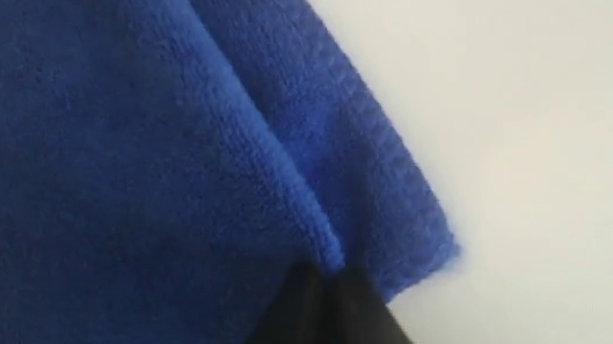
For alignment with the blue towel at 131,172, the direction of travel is left.
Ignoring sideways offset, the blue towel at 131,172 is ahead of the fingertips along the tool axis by 0.017 m.
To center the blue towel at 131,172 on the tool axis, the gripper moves 0.042 m to the left and 0.025 m up.
